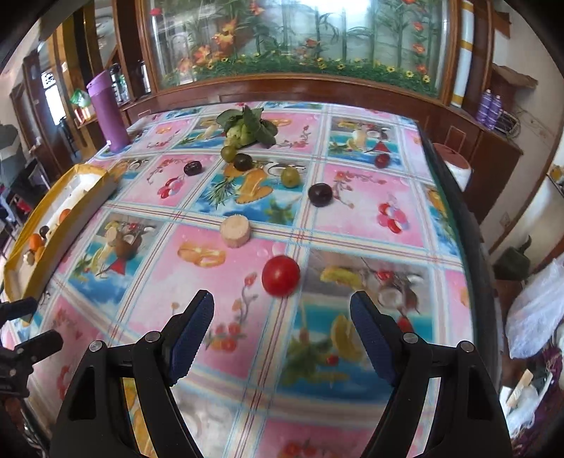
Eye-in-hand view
Query: The red tomato near x=281, y=272 width?
(1) 1 in
(2) 2 in
Result: 1
Query: what depth is the red tomato near x=281, y=272 at
(1) 4 in
(2) 6 in
Result: 2
Query: Work out how far the tall purple flask near x=118, y=137 is from the camera's viewpoint.
(1) 29 in
(2) 15 in
(3) 8 in
(4) 4 in
Result: 2
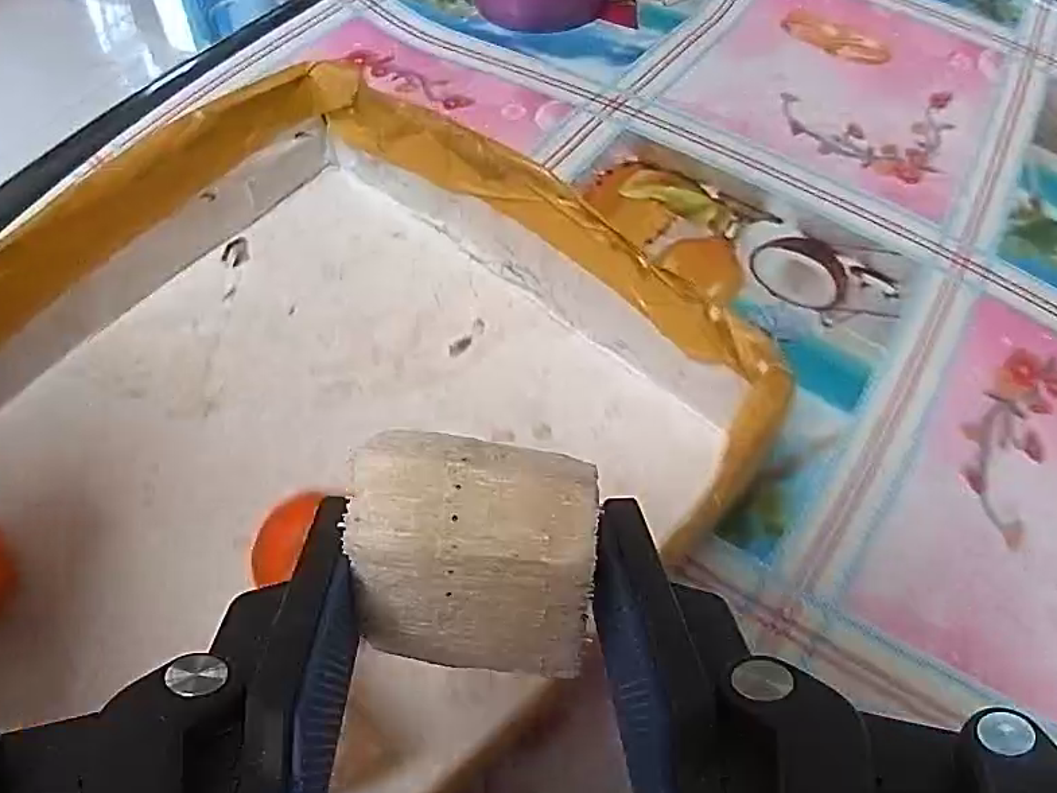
Query: what depth is the pale wooden block near x=471, y=540 at
(1) 4 in
(2) 2 in
Result: 1
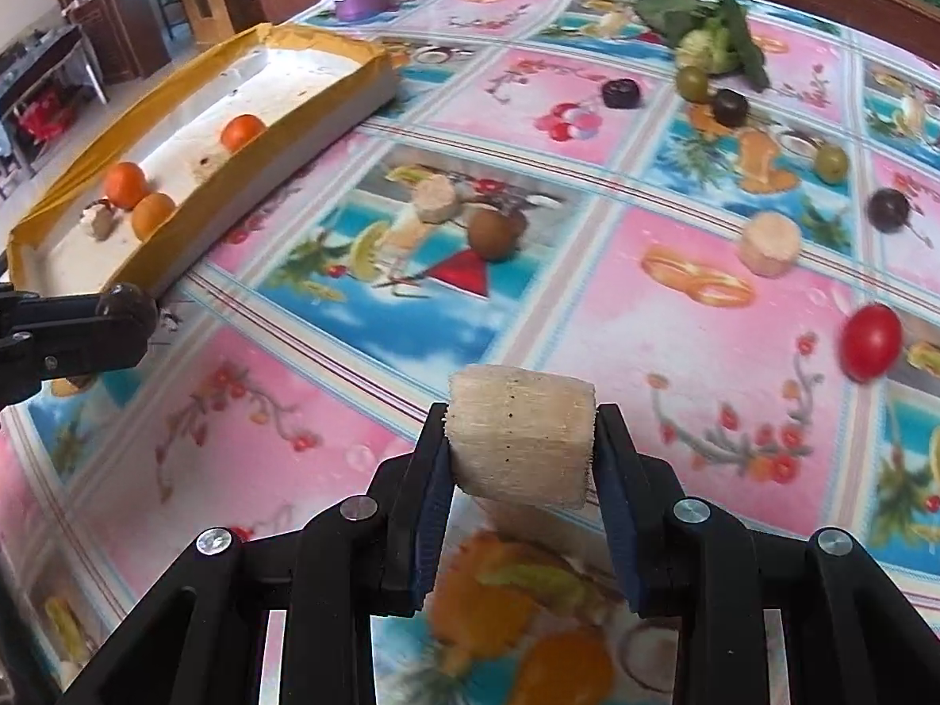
Query: what depth is the red tomato near x=869, y=346 at
(1) 6 in
(2) 4 in
Result: 1
